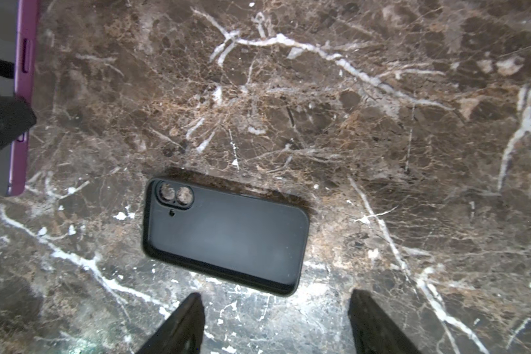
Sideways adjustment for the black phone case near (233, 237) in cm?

That's 3.8 centimeters left.

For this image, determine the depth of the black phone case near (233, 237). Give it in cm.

The depth is 19.8 centimeters.

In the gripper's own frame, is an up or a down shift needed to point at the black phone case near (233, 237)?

You'd move down.

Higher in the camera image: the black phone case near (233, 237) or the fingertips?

In the camera image, the black phone case near (233, 237) appears higher than the fingertips.

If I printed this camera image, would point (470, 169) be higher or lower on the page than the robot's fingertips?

Point (470, 169) is higher in the camera image.

